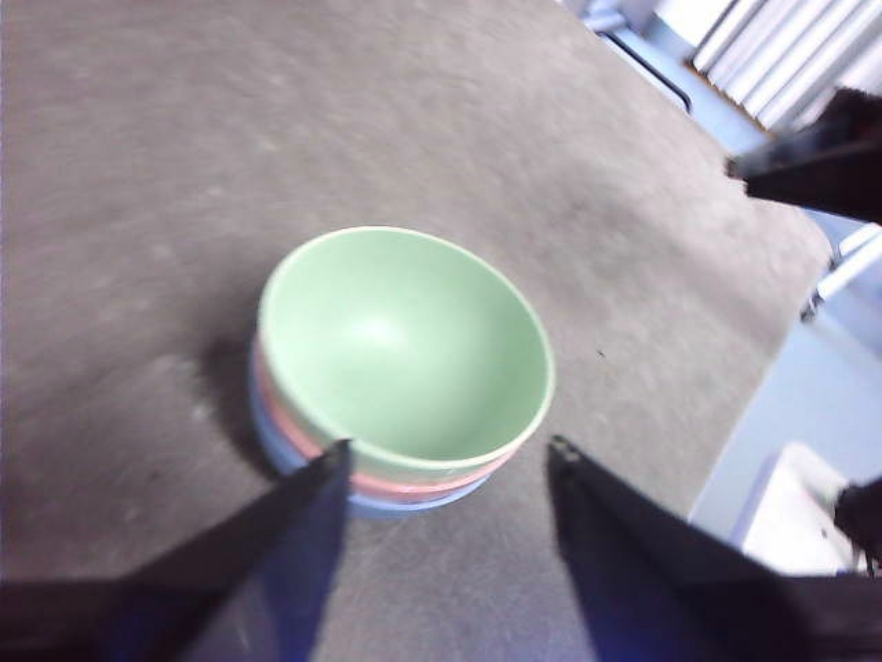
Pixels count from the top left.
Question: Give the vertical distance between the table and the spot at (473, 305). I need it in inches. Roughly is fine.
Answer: 4

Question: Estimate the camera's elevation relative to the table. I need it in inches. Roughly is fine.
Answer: 14

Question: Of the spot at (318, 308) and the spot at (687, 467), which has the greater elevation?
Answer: spot at (318, 308)

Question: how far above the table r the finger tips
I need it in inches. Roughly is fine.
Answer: 9

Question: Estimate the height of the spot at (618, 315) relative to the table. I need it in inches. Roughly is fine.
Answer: 0

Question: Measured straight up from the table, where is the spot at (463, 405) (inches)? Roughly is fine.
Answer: 2

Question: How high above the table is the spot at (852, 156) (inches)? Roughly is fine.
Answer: 9

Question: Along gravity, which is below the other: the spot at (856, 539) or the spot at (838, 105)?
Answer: spot at (856, 539)

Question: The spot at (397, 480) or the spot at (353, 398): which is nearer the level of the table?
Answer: spot at (353, 398)

